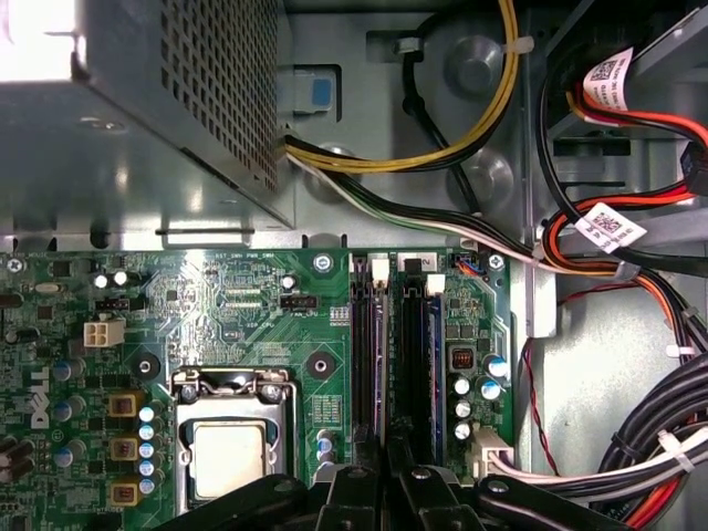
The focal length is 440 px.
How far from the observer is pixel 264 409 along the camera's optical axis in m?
0.180

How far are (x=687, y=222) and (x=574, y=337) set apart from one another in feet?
0.360

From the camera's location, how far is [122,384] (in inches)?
7.30

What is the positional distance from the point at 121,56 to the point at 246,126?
0.206ft

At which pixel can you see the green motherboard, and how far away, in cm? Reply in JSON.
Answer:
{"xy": [232, 304], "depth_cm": 18.6}

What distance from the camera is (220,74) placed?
0.093 m

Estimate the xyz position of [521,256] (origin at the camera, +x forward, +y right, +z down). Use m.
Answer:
(0.175, 0.068, -0.006)

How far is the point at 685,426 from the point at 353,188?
0.448 ft

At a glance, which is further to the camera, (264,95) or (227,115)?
(264,95)

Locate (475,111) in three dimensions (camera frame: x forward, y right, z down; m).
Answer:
(0.196, 0.055, -0.072)

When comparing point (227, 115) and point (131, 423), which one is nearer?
point (227, 115)

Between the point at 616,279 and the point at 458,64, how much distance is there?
0.114 meters

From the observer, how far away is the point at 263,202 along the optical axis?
0.135 meters

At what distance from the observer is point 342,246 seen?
0.194 metres

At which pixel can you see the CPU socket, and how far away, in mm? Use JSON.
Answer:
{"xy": [228, 454], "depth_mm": 179}

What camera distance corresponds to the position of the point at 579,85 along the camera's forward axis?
139 millimetres

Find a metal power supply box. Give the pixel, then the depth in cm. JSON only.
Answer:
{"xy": [133, 110], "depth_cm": 5.6}

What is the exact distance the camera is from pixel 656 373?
0.199 meters

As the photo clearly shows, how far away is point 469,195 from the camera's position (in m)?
0.192

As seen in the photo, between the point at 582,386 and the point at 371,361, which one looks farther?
the point at 582,386
